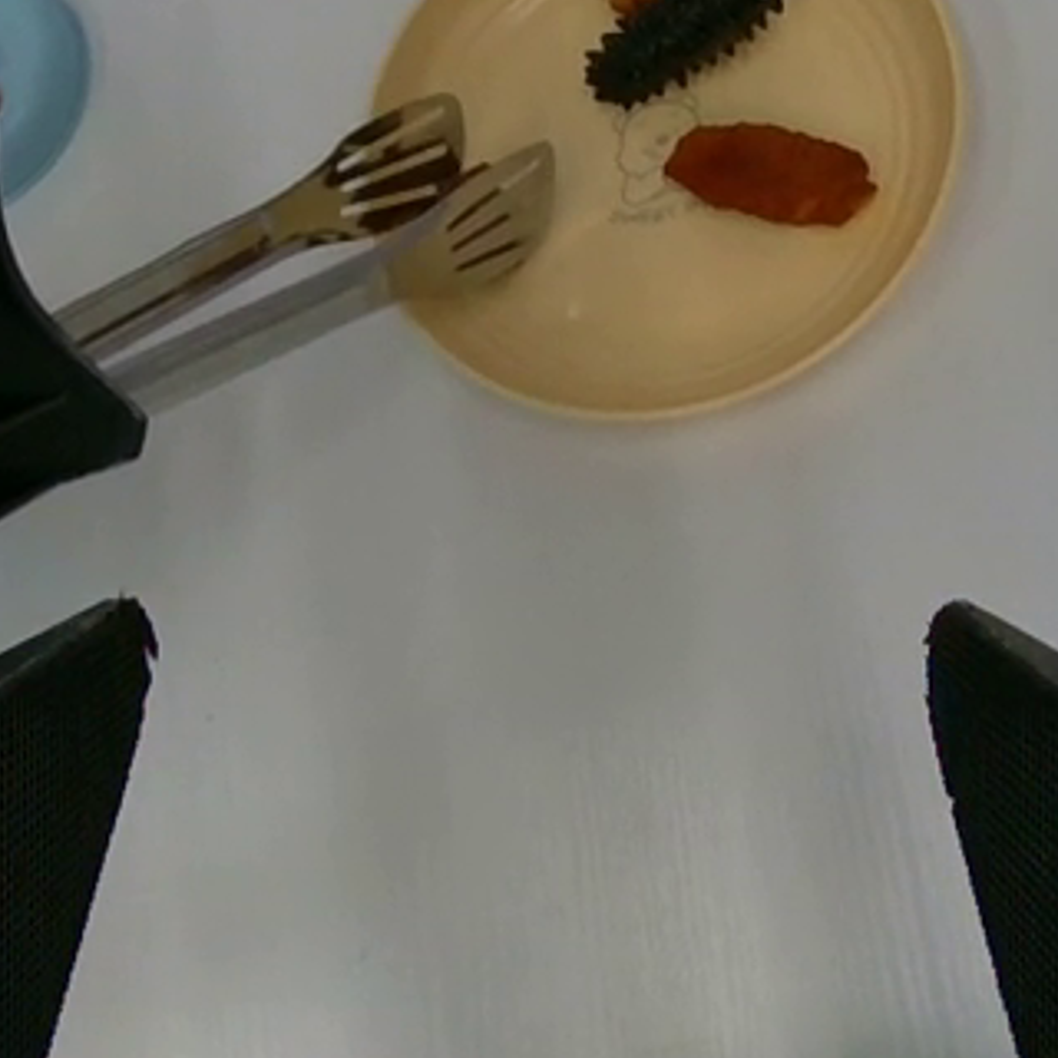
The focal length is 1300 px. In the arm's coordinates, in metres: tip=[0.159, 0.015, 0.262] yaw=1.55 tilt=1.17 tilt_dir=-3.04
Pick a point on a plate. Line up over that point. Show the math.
Plate: at (659, 302)
Going straight down, the gripper lands at: (778, 736)
Error right in the picture ≈ -0.032 m
Error up in the picture ≈ 0.140 m
Picture right, in the arm's axes = (cos(yaw), sin(yaw)) = (cos(1.55), sin(1.55)) = (0.021, 1.000)
Picture up, in the arm's axes = (-sin(yaw), cos(yaw)) = (-1.000, 0.021)
Move = error right * picture right + error up * picture up = -0.032 * (0.021, 1.000) + 0.140 * (-1.000, 0.021) = (-0.141, -0.029) m
Goal = tip + move = (0.159, 0.015) + (-0.141, -0.029) = (0.018, -0.014) m
Distance to move = sqrt((-0.141)^2 + (-0.029)^2) = 0.144 m
Already lined up (within 0.02 m)? 0.144 >= 0.02, so no
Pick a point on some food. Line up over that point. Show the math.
Food: at (781, 176)
Going straight down, the gripper lands at: (778, 736)
Error right in the picture ≈ 0.011 m
Error up in the picture ≈ 0.172 m
Picture right, in the arm's axes = (cos(yaw), sin(yaw)) = (cos(1.55), sin(1.55)) = (0.021, 1.000)
Picture up, in the arm's axes = (-sin(yaw), cos(yaw)) = (-1.000, 0.021)
Move = error right * picture right + error up * picture up = 0.011 * (0.021, 1.000) + 0.172 * (-1.000, 0.021) = (-0.172, 0.015) m
Goal = tip + move = (0.159, 0.015) + (-0.172, 0.015) = (-0.013, 0.030) m
Distance to move = sqrt((-0.172)^2 + 0.015^2) = 0.173 m
Already lined up (within 0.02 m)? 0.173 >= 0.02, so no
